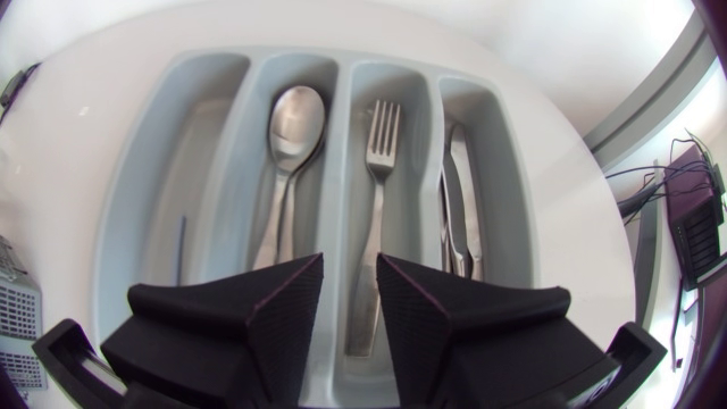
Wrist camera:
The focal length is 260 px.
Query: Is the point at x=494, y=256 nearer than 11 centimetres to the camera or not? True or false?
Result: false
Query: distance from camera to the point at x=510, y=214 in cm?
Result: 15.6 centimetres
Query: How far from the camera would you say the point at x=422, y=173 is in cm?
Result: 17.0 centimetres
